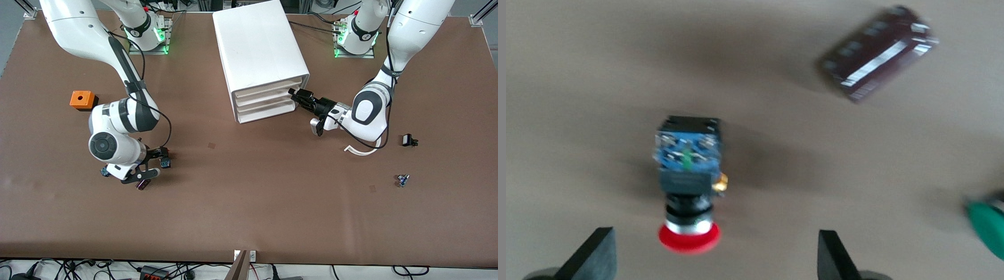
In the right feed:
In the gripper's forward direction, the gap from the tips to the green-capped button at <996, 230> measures 4.5 centimetres.
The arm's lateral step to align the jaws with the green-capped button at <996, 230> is 16.9 centimetres right.
